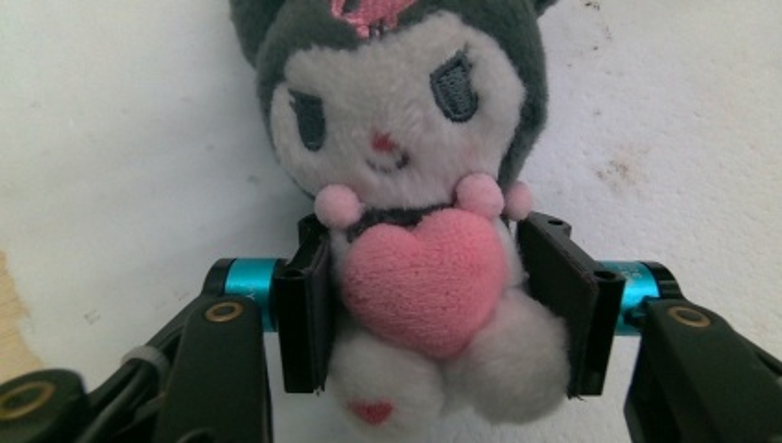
> Checking: how far is the pink heart near column 425, row 274 from my camera right now?
2.4 inches
> Tell me the width of the pink heart near column 425, row 274 in the real world.
1.0 inches
> How much distance separates the camera from the plush near column 401, row 85?
2.7 inches
